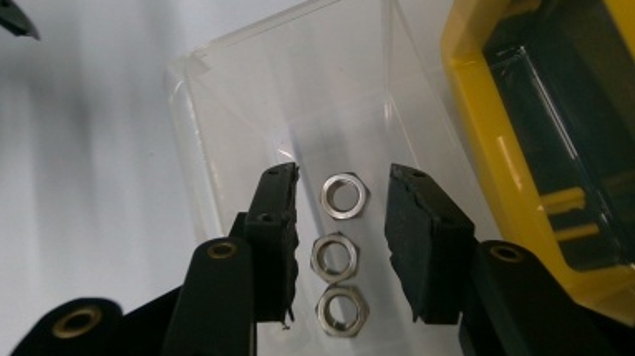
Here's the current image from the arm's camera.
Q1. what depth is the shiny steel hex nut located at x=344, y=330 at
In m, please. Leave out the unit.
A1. 0.149

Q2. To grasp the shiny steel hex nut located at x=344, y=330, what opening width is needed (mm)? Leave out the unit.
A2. 22

